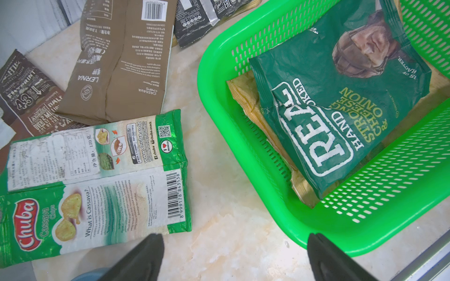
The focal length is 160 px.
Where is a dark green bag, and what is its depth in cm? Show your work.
Position in the image: (343, 80)
Opposite edges: (308, 29), (381, 140)
Apparent size = sqrt((381 - 308)^2 + (140 - 29)^2) = 133 px
Real size: about 17.4 cm
Distance = focal length * real size / apparent size = 160 * 17.4 / 133 = 20.9 cm
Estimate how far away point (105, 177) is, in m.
0.244
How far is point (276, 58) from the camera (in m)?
0.216
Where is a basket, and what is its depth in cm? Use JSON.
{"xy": [394, 189], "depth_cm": 16.6}
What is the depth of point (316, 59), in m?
0.226
